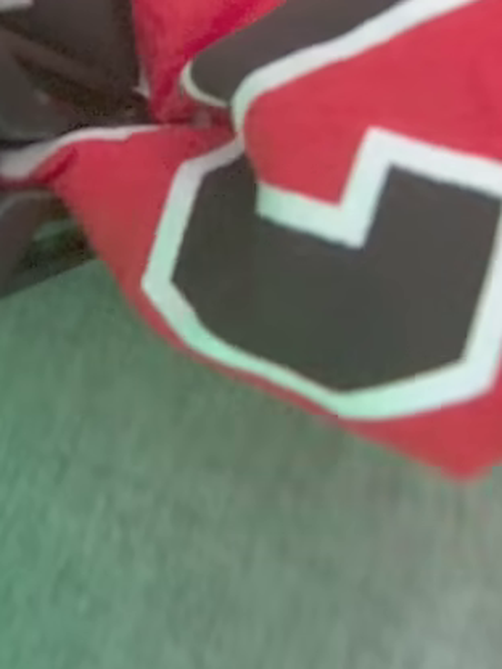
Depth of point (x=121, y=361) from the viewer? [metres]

0.094 meters

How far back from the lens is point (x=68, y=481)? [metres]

0.094 meters

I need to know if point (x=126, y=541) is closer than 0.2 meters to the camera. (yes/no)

Yes

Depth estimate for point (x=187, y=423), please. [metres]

0.093 meters

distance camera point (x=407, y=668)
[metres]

0.088 meters

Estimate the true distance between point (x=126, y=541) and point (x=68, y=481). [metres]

0.009 meters

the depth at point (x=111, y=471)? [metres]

0.093 meters

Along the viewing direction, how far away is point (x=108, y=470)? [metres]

0.093 meters

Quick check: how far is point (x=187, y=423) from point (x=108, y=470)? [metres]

0.010 meters

